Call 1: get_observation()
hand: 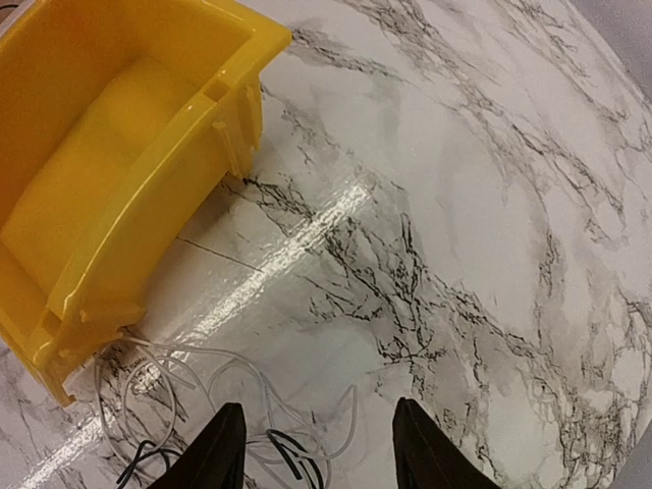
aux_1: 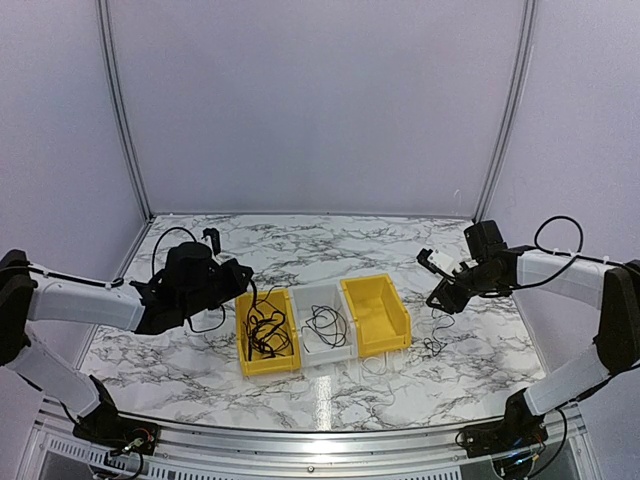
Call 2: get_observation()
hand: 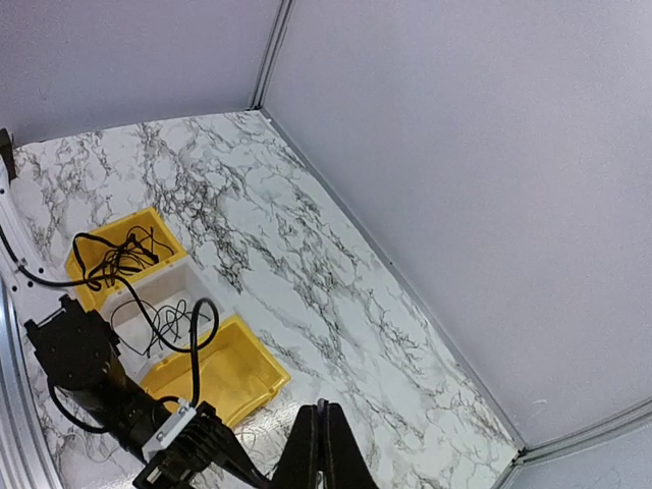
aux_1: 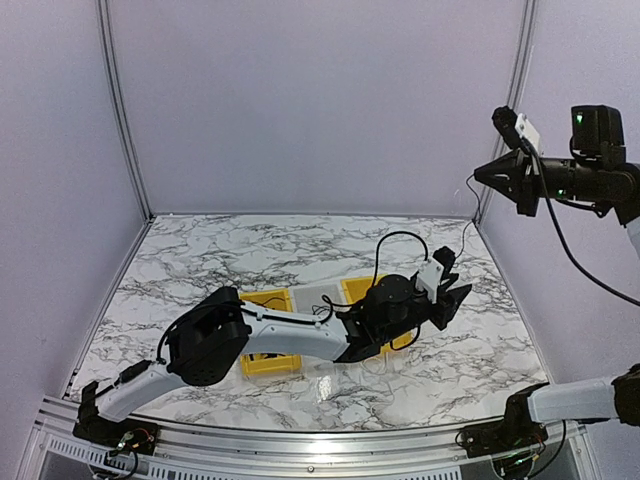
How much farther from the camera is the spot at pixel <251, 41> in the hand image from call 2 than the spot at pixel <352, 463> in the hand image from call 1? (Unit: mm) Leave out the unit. 707
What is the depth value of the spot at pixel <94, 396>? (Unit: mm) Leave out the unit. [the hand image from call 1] 149
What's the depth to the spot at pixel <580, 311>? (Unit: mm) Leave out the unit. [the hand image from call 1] 188
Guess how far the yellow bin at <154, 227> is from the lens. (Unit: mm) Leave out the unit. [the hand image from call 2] 535
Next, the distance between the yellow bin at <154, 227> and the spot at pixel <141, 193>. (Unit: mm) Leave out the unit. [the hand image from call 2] 168
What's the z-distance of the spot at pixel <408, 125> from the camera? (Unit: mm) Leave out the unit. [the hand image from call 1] 191
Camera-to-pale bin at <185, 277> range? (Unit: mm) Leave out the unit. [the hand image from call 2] 532
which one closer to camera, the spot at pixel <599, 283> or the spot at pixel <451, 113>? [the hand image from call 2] spot at pixel <599, 283>
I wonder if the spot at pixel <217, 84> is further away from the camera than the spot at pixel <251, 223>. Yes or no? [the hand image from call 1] no
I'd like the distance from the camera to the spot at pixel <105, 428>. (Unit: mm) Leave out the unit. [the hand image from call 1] 147
